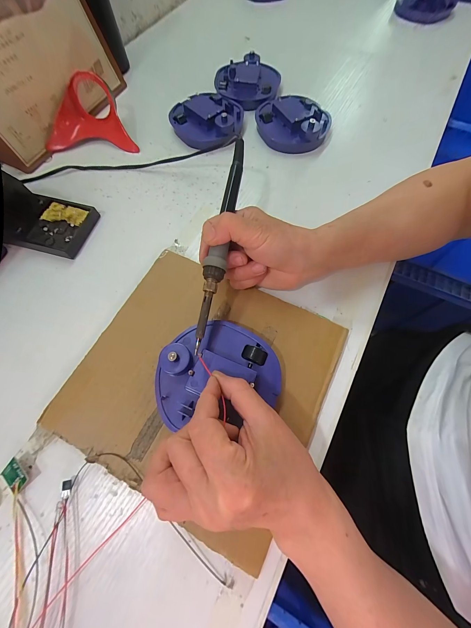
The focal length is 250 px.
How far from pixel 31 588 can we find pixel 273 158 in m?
0.513

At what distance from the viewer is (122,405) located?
23.1 cm

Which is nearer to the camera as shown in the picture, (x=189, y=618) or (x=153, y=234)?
(x=189, y=618)

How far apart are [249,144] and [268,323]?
283 mm

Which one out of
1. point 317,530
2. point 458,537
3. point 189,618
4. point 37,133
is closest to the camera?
point 317,530

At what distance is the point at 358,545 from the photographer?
0.544ft

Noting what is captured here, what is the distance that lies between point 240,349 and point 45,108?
428 mm

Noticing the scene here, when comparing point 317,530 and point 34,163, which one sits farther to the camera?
point 34,163

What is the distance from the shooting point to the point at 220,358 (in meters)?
0.220

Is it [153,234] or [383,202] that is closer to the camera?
[383,202]

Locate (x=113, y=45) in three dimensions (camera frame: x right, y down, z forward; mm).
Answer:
(-204, -451, 412)

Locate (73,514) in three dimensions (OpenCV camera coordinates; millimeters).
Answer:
(-135, 167, 204)

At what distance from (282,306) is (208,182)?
211mm

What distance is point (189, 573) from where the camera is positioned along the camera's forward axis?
192 millimetres

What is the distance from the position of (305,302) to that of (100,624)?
1.032ft

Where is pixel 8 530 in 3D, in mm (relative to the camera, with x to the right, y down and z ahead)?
(-186, 177, 201)

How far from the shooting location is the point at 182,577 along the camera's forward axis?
0.192m

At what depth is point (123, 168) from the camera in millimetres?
350

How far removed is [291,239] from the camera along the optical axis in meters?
0.221

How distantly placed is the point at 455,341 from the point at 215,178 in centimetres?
39.2

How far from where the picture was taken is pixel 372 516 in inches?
11.88

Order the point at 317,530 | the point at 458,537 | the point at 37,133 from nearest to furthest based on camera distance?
the point at 317,530 < the point at 458,537 < the point at 37,133

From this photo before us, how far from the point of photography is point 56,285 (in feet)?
0.933
